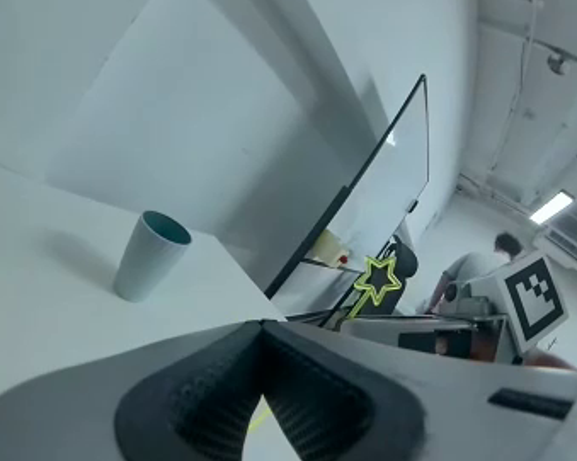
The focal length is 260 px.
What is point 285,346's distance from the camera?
0.096 metres

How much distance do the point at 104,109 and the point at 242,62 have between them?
1.424ft

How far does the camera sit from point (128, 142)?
0.594 meters

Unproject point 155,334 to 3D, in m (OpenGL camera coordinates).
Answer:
(-0.175, -0.145, -0.312)

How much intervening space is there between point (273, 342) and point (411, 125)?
3.915 ft

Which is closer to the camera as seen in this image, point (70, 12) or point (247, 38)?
point (70, 12)

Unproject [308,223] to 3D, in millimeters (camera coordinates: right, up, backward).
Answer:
(124, 40, -1558)

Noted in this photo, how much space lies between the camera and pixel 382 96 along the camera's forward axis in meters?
1.043

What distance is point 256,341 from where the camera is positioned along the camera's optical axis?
103mm

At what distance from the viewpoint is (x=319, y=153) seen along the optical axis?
4.009ft

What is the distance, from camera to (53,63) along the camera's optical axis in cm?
26.3

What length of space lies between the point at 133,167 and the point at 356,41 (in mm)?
852

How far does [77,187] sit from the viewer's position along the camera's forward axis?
0.559m

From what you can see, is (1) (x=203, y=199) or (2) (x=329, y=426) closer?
(2) (x=329, y=426)

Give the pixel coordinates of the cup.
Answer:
(154, 256)

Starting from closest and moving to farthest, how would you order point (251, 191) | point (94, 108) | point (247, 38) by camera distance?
point (94, 108) < point (247, 38) < point (251, 191)

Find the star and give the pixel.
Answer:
(375, 278)

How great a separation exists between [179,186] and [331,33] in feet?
2.293

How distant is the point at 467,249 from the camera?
172.26 inches
